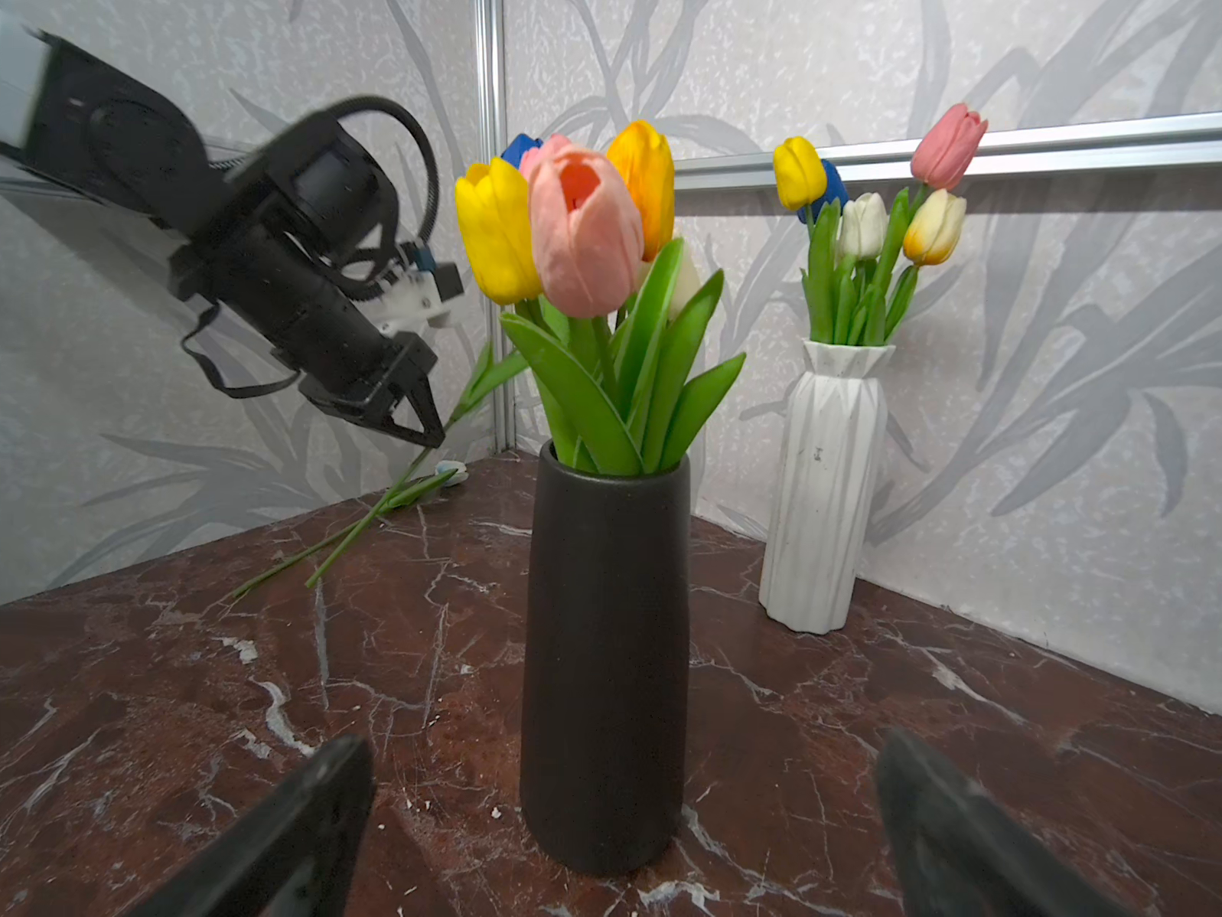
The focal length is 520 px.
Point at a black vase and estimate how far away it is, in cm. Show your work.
Location: (604, 711)
Opposite edges: (525, 657), (687, 663)
Apparent size = √((687 - 525)² + (663 - 657)²) = 162 px
True size ≈ 8.1 cm
Depth = focal length · true size / apparent size = 520 · 8.1 / 162 = 26.0 cm
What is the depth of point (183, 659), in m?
0.415
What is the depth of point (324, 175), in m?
0.329
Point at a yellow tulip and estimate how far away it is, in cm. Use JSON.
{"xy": [640, 153], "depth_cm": 18.8}
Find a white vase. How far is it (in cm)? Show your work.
Location: (839, 408)
Opposite edges: (803, 631), (847, 346)
Apparent size = √((847 - 803)² + (631 - 346)²) = 288 px
True size ≈ 23.8 cm
Depth = focal length · true size / apparent size = 520 · 23.8 / 288 = 43.0 cm
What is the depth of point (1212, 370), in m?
0.399
